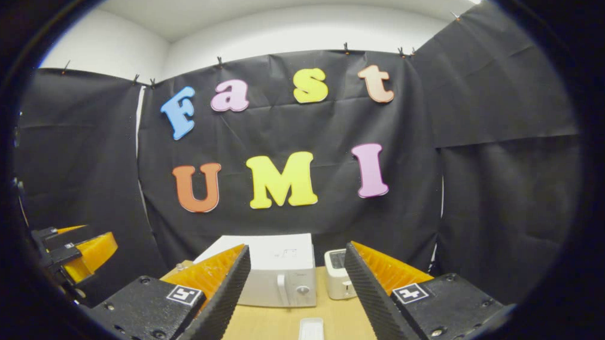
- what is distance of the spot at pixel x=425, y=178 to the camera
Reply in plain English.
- The distance between the lens and the spot at pixel x=425, y=178 is 946 mm.
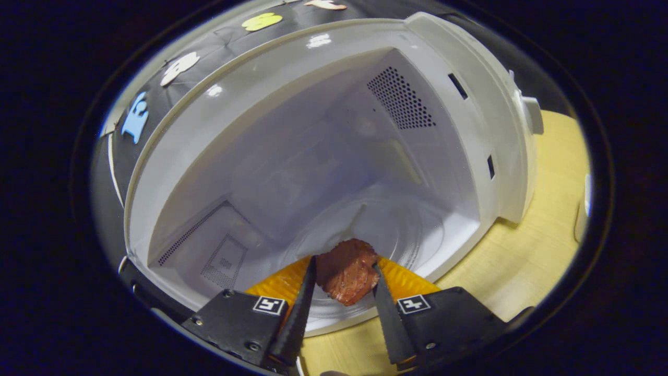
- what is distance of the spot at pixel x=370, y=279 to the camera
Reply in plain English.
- The distance between the lens and the spot at pixel x=370, y=279 is 99 mm.
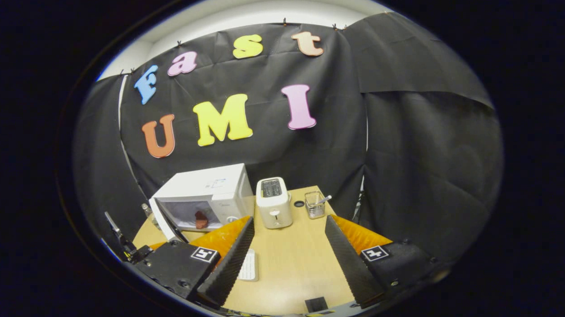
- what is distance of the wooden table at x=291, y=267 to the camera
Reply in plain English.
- The distance between the lens and the wooden table at x=291, y=267 is 342 mm.
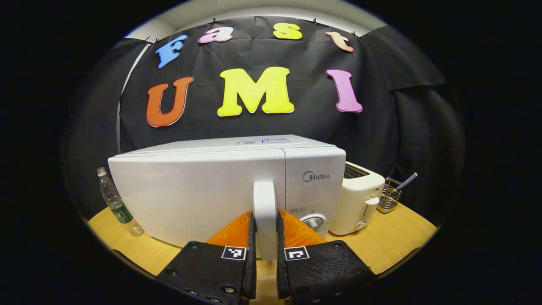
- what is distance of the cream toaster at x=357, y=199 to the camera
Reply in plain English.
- The distance between the lens and the cream toaster at x=357, y=199 is 197 mm.
